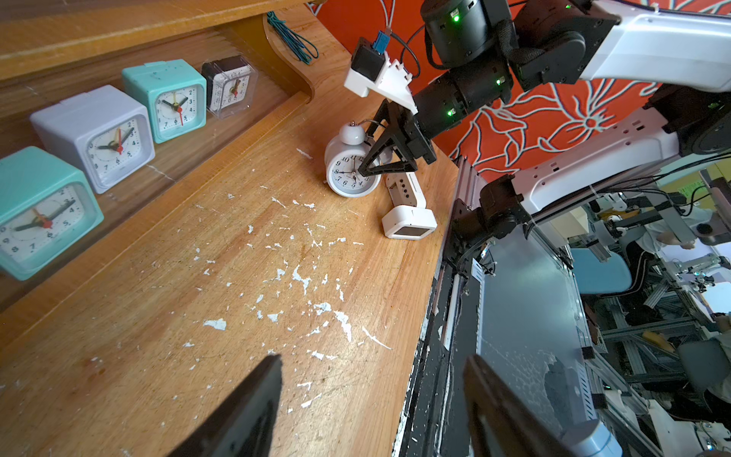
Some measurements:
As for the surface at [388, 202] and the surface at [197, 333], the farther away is the surface at [388, 202].
